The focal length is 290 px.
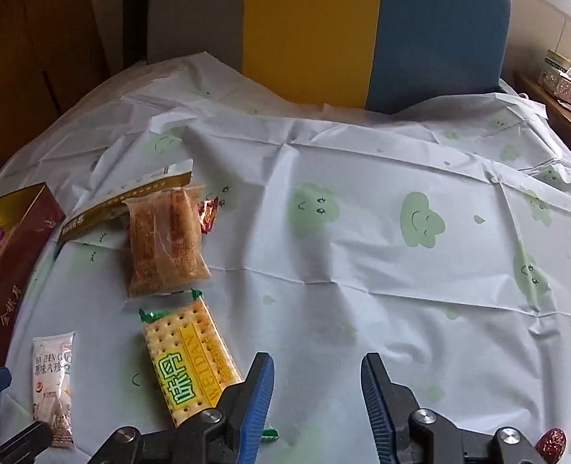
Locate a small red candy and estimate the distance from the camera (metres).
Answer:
(208,216), 0.239 metres

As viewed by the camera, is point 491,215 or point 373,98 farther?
point 373,98

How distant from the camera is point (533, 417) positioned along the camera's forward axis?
0.12 meters

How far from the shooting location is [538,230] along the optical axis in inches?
9.20

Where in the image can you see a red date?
(551, 444)

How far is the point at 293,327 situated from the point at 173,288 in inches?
3.64

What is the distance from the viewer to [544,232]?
23.1 cm

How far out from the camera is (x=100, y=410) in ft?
0.47

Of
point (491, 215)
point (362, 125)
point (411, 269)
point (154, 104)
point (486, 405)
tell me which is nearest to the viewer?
point (486, 405)

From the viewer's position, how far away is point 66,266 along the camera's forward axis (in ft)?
0.74

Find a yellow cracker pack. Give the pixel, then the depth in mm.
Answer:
[190,362], 155 mm

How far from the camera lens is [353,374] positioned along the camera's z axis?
0.528 feet

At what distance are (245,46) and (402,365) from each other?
35.10 inches

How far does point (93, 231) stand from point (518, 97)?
3.076ft

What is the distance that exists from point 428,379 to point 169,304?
18.9cm

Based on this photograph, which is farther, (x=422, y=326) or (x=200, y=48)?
(x=200, y=48)

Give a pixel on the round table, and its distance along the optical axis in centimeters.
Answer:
(419, 284), 20.2 centimeters

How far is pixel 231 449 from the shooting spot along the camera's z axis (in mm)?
57

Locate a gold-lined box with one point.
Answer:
(4, 278)

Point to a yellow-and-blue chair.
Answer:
(370,21)

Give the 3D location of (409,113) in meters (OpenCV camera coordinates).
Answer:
(0.328, -0.341, 0.709)

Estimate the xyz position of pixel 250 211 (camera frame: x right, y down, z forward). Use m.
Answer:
(-0.030, -0.018, 0.249)

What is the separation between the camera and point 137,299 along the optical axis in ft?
0.66
